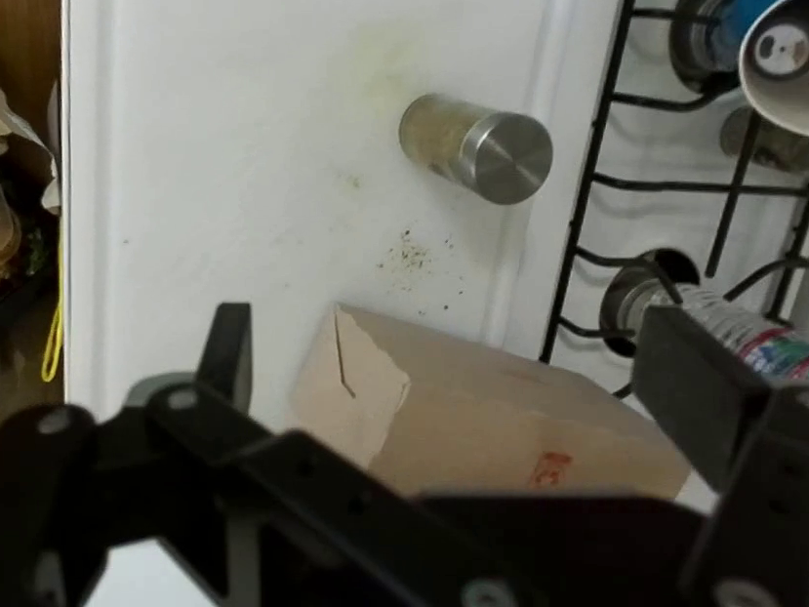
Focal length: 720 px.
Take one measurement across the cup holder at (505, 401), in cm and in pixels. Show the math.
Real size: about 23.6 cm
Edge pixels: (298, 374), (678, 491)
Size in pixels = sqrt((678 - 298)^2 + (491 - 374)^2) = 398 px
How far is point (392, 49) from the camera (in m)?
0.404
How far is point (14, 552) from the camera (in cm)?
8.3
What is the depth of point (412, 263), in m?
0.453
